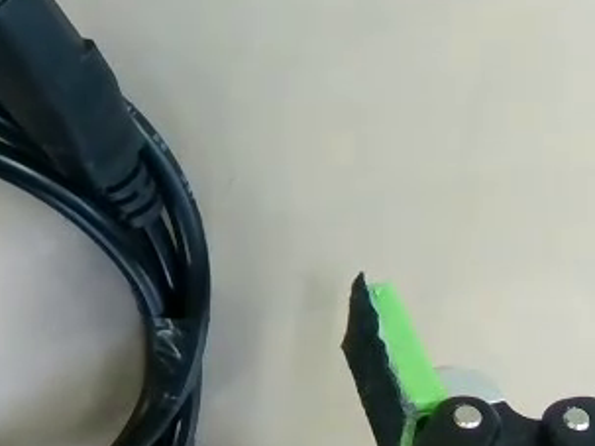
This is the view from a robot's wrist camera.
Input: Distance of the surface at column 470, row 234 from the lens? A rough figure will do. Don't use digits.
Output: Nineteen centimetres
Input: What is the depth value of the surface at column 374, row 252? A rough figure will do. Don't use digits.
Output: Eighteen centimetres
Input: Say whether the surface at column 525, row 313 sits closer to the lens than the surface at column 391, row 407 does. (yes/no)
Output: No
Input: Depth estimate for the surface at column 59, row 301, please. A rough figure will do. Don't use digits.
Output: Sixteen centimetres
Input: Is the camera more than 12 centimetres away from the surface at column 517, row 65? (yes/no)
Output: Yes
Input: What is the depth value of the surface at column 427, row 276? A rough figure will do. Don't use digits.
Output: Nineteen centimetres
Input: What's the 3D distance the surface at column 391, row 407 to the surface at column 427, row 276? A rough figure will do. Don't use digits.
Output: Seven centimetres
